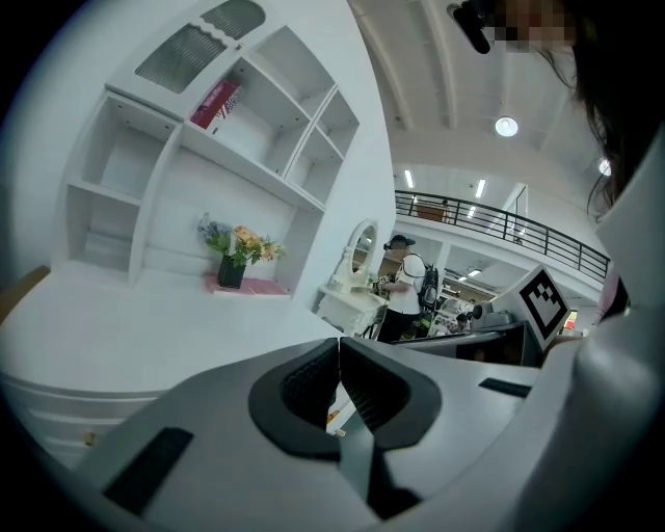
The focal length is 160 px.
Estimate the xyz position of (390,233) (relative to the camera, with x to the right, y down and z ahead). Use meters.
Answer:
(0.936, -0.518, 2.506)

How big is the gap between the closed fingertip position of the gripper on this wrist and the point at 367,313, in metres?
1.226

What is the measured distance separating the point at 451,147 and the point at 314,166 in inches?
210.52

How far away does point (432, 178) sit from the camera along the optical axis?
4103 millimetres

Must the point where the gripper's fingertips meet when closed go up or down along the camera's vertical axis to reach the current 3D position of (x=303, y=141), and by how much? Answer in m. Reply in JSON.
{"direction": "up", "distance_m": 0.581}

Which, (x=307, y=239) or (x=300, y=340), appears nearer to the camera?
(x=300, y=340)

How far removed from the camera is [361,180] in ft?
4.521

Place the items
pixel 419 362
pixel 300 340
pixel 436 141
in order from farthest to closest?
pixel 436 141 → pixel 300 340 → pixel 419 362

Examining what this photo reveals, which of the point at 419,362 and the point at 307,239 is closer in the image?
the point at 419,362

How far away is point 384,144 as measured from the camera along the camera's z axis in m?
1.536

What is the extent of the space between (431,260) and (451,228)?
1.273m

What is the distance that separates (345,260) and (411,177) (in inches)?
182.24

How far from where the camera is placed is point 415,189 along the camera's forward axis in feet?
14.477

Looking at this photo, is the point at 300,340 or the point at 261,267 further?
the point at 261,267

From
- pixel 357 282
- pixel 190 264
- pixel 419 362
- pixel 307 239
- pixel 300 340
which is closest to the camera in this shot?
pixel 419 362

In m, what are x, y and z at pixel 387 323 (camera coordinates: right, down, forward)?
(0.500, 0.562, 1.386)

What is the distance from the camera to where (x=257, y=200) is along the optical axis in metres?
0.726

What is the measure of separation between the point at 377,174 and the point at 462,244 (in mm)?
3284

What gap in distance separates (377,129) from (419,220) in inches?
125.09

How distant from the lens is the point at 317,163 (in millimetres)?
886

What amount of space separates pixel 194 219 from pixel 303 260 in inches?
21.90

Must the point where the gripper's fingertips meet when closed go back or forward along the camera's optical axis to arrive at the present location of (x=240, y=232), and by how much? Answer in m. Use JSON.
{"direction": "forward", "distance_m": 0.381}

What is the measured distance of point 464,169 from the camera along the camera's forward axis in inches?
136.47

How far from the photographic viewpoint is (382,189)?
1817 millimetres

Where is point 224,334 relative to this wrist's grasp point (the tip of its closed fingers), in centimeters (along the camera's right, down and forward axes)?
(-30.1, 13.5, 24.3)

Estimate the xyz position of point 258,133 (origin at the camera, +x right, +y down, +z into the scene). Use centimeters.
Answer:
(-37.0, -64.0, 59.1)

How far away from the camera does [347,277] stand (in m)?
1.629
